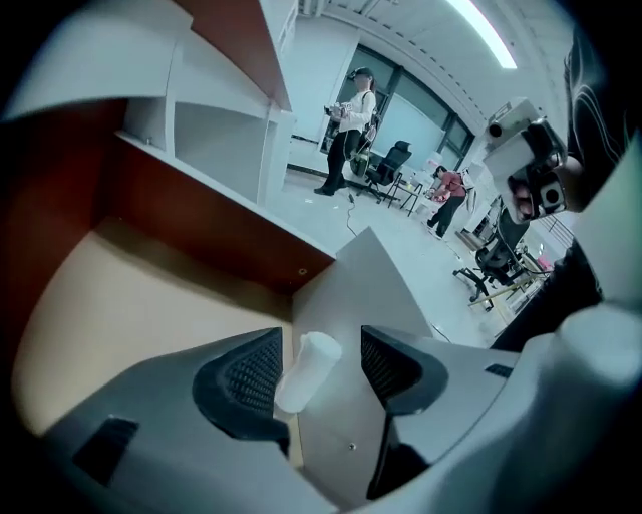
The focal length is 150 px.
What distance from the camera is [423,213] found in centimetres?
319.7

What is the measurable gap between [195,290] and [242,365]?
144mm

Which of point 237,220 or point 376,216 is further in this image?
point 376,216

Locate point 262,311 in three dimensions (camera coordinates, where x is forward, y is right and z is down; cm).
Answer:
(18.6, -7.9, 7.6)

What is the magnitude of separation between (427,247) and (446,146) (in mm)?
3253

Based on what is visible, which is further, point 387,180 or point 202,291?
point 387,180

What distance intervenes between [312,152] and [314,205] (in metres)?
1.49

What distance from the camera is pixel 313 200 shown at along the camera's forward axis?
5.819 feet

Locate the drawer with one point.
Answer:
[131, 321]

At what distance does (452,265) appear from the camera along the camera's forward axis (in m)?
1.74

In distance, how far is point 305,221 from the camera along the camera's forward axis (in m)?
1.37

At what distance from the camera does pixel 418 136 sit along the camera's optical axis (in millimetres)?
2558

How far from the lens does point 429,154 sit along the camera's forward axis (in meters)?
2.84

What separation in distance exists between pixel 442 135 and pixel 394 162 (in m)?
2.11

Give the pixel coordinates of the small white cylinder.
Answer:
(309, 368)

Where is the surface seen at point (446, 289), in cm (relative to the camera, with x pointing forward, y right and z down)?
(129.0, 129.5, 36.2)

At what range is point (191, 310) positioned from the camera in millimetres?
131

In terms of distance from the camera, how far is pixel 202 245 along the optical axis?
0.460ft
